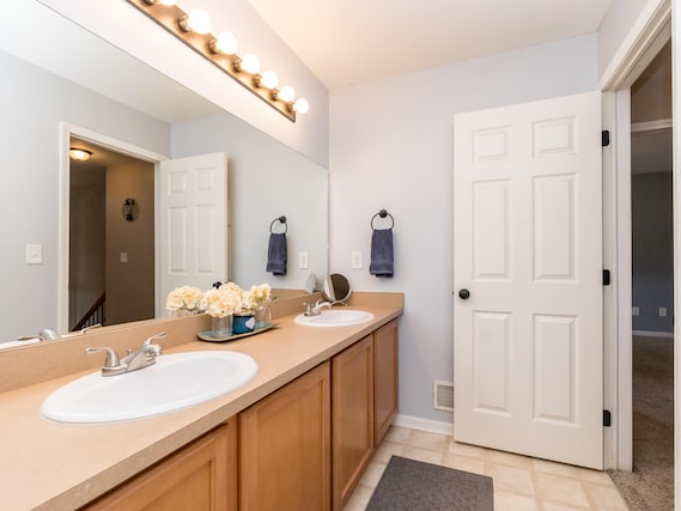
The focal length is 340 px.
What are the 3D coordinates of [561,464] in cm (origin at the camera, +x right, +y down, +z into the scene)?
(118, 111, 177)

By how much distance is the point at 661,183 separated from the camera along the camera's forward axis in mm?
4431

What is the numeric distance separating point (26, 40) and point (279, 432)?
49.7 inches

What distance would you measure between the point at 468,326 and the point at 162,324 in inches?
61.9

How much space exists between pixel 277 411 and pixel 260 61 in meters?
1.63

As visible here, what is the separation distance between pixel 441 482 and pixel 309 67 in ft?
8.05

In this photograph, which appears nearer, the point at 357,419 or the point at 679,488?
the point at 679,488

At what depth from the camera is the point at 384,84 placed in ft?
7.40

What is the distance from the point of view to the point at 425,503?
1.50m

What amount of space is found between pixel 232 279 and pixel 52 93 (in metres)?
0.93

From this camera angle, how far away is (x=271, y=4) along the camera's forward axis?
1.61 meters

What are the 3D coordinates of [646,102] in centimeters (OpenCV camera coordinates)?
(216, -108, 234)

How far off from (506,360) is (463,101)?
61.7 inches

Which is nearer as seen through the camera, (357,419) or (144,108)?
(144,108)

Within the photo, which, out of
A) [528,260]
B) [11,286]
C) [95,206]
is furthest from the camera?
[528,260]

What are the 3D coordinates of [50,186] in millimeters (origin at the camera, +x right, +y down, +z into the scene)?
(-817, -196, 965)

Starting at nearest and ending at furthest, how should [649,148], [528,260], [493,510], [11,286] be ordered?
[11,286] → [493,510] → [528,260] → [649,148]

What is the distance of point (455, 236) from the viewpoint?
1.96 m

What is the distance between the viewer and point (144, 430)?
2.12ft

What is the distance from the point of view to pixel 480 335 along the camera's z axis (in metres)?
1.92

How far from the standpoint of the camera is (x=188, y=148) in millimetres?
1379

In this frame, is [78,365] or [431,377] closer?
[78,365]

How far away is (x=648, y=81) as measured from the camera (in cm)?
209
